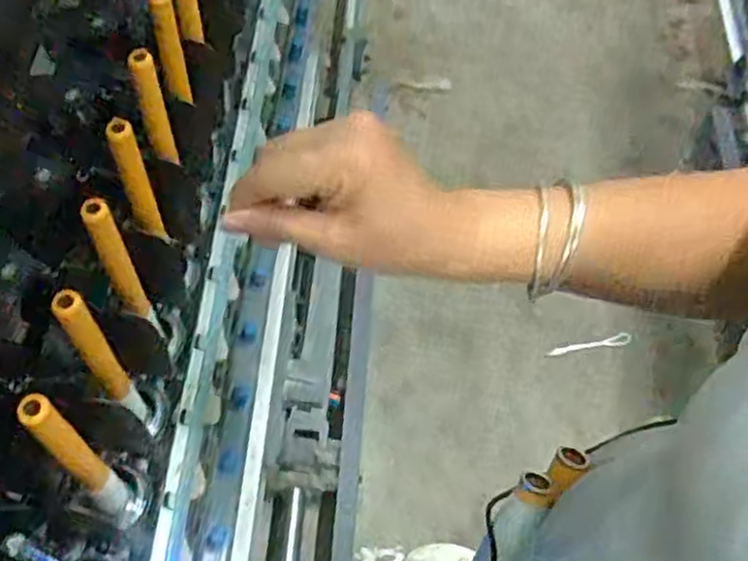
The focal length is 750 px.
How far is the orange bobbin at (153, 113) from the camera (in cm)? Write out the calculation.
Endpoints: (137, 49), (167, 161)
Actual span ≈ 9.2 cm
Span in pixels = sqrt((167 - 137)^2 + (161 - 49)^2) = 116 px
Depth = focal length * actual span / span in pixels = 750 * 9.2 / 116 = 59.5 cm
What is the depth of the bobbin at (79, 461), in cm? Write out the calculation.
Endpoints: (22, 398), (125, 509)
Actual span ≈ 10.3 cm
Span in pixels = sqrt((125 - 22)^2 + (509 - 398)^2) = 151 px
Depth = focal length * actual span / span in pixels = 750 * 10.3 / 151 = 51.2 cm
